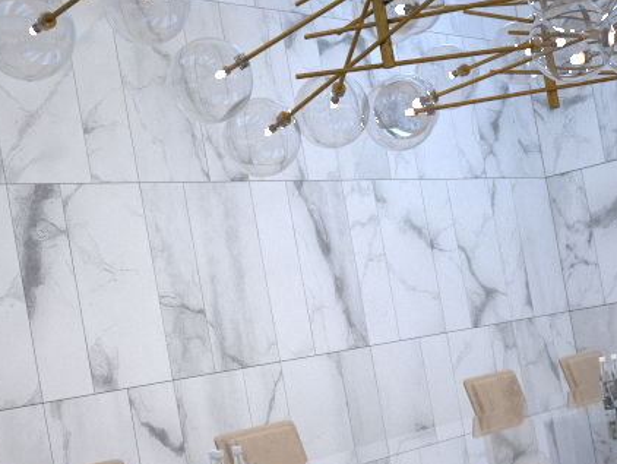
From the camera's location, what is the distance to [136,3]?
405 centimetres

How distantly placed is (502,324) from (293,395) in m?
2.78

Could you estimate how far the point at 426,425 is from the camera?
990 cm

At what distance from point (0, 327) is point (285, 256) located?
2.45 m

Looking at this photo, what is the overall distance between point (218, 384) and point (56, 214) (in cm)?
156

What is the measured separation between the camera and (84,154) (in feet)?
25.9

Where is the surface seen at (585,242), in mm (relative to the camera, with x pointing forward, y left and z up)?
(11724, -2518, -94)

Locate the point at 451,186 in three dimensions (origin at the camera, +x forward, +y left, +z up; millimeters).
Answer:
(10773, -1184, 373)

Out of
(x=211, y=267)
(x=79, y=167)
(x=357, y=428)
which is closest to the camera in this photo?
(x=79, y=167)

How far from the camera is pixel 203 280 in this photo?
27.6 ft

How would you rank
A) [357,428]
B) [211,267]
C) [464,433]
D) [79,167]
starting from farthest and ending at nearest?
[357,428] → [211,267] → [79,167] → [464,433]

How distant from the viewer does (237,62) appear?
14.1ft

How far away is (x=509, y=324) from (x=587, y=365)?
3.43m

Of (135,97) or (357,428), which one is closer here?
(135,97)

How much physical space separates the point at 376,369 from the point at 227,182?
189 cm

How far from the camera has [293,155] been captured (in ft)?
15.3

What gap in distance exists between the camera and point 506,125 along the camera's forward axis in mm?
11617

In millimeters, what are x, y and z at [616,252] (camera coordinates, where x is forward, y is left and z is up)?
(11526, -2753, -184)

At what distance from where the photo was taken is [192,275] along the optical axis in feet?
27.4

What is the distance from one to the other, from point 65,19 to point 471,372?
7.06 m

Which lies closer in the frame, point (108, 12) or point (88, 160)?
point (108, 12)

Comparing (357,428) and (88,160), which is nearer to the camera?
(88,160)

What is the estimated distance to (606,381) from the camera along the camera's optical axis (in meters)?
5.08
